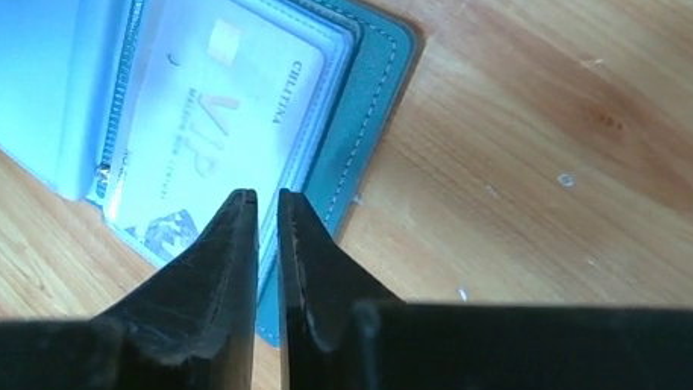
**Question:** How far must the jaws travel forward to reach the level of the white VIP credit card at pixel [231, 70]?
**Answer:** 36 millimeters.

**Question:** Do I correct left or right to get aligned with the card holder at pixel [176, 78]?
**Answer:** Left.

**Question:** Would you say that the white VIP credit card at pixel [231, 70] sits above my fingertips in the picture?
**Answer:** Yes.

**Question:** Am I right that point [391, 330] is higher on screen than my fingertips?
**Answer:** No.

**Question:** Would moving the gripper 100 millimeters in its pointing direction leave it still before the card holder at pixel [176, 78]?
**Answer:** No.

